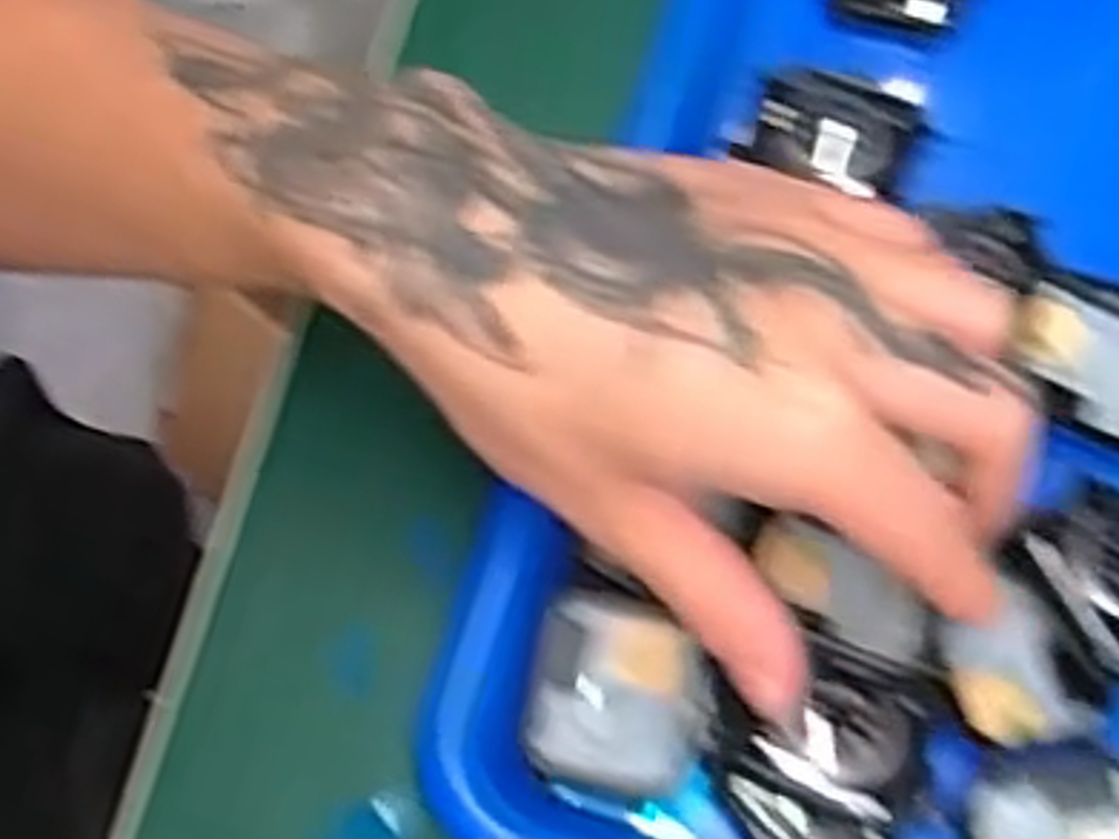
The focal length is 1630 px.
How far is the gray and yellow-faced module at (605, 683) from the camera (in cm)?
36.8
